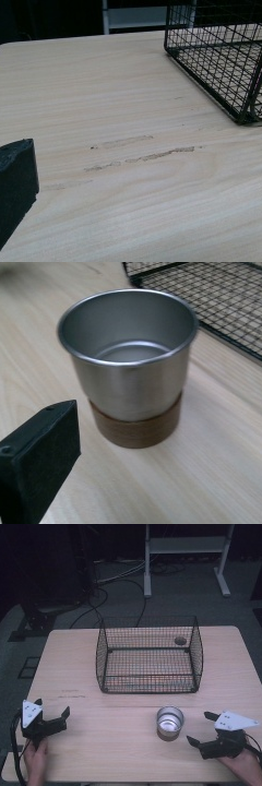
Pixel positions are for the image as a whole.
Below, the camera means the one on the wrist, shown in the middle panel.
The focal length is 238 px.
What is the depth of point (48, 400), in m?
0.204
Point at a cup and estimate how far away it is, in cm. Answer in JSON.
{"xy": [129, 365], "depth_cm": 11.1}
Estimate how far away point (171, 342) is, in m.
0.170
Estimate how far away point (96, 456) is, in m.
0.169
